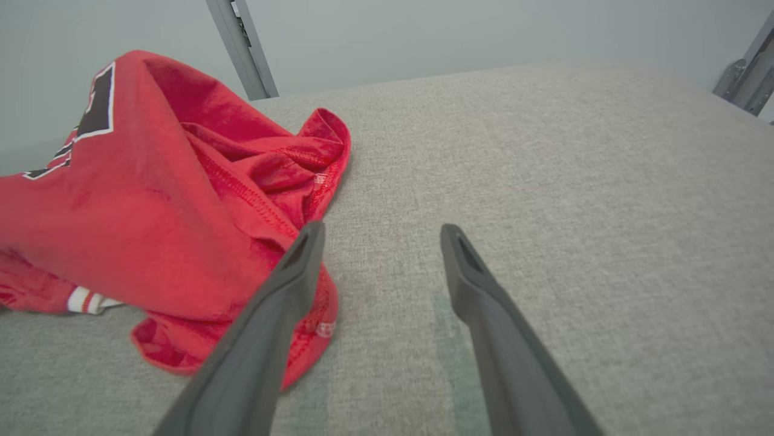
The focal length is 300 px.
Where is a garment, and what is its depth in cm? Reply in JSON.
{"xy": [159, 215], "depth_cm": 13.7}
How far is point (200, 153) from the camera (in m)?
0.15
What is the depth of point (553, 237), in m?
0.14
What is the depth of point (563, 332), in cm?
11.5
